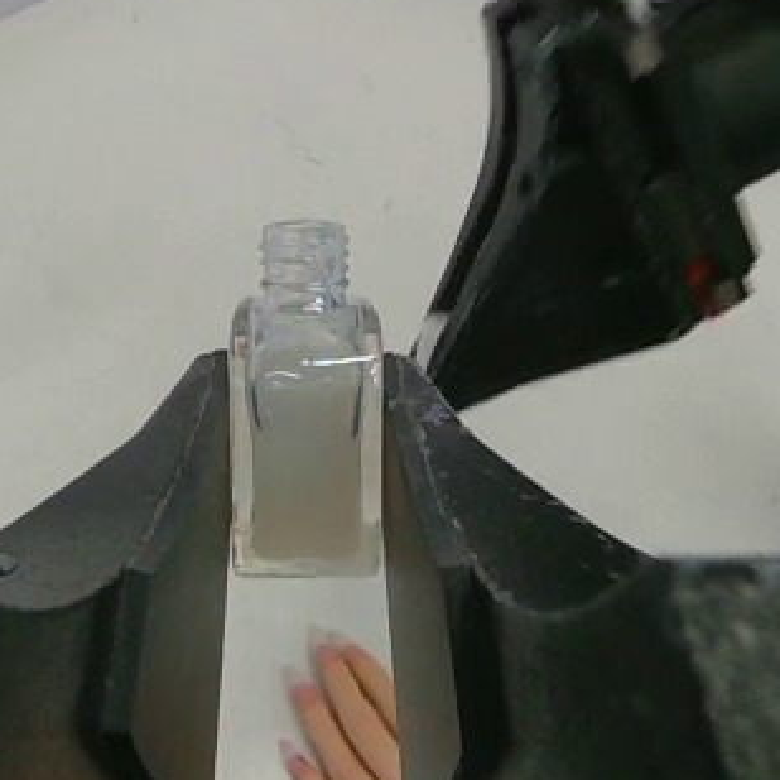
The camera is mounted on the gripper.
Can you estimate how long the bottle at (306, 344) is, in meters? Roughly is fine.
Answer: ~0.05 m
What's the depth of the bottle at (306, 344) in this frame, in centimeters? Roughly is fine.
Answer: ~13 cm
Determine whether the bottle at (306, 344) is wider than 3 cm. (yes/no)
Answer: no
